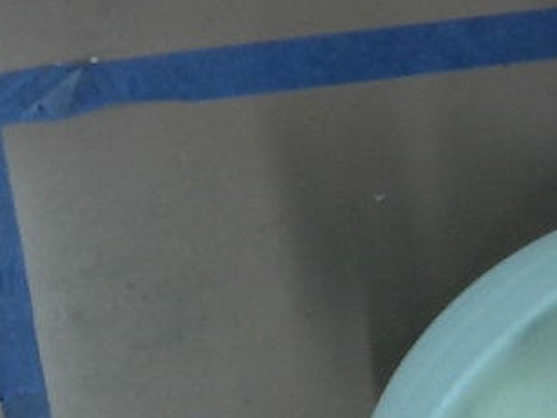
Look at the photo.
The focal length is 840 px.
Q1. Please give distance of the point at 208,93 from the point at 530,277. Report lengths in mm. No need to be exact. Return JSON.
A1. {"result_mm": 73}

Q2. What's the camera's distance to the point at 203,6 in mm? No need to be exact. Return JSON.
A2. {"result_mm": 165}

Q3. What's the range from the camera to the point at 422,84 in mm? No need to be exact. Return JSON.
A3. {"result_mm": 171}

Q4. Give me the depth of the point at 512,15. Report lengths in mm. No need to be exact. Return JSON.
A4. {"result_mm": 170}

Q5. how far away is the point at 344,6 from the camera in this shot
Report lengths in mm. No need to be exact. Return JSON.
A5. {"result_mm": 167}

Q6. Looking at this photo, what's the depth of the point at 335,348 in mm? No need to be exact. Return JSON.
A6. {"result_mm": 183}

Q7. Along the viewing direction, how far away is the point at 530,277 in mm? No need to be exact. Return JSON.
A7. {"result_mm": 160}

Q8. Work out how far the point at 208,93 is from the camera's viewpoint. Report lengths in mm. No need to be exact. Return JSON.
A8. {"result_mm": 169}

